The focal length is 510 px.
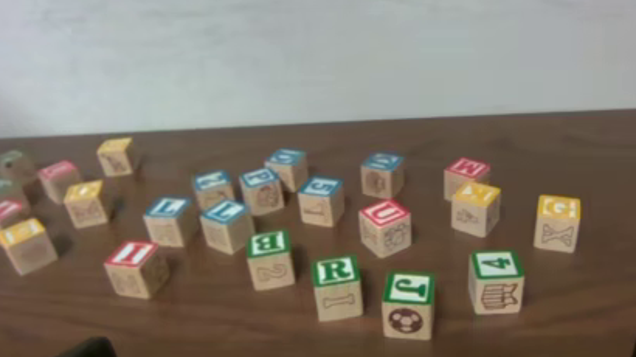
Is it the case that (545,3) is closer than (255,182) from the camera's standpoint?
No

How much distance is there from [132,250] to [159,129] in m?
0.319

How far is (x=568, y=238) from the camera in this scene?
35.6 centimetres

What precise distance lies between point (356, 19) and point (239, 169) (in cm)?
21.2

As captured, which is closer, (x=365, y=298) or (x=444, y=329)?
(x=444, y=329)

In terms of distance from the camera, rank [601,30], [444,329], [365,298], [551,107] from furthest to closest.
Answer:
1. [551,107]
2. [601,30]
3. [365,298]
4. [444,329]

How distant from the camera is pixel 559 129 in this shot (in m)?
0.545

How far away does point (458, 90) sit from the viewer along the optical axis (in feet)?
1.940

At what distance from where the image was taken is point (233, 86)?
0.629m

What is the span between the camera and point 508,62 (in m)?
0.567

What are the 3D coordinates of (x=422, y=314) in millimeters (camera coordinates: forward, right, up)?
(300, 64, -83)

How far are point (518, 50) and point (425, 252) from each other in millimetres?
304

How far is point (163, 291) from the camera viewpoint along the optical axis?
385 mm

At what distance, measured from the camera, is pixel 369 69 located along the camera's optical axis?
1.948ft

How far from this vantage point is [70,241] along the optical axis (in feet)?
1.518

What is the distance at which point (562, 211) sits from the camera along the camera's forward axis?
357mm

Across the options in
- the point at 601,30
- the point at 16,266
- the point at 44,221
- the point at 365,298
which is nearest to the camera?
the point at 365,298

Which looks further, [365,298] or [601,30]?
[601,30]

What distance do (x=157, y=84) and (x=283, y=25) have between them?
0.583 feet

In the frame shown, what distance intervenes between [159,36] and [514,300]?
0.495 meters

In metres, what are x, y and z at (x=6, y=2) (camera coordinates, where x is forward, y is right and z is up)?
(0.618, -0.355, 0.202)

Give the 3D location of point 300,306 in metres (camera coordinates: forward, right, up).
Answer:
(0.352, -0.012, -0.090)

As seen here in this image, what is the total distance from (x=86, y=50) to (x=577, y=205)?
57.0 cm
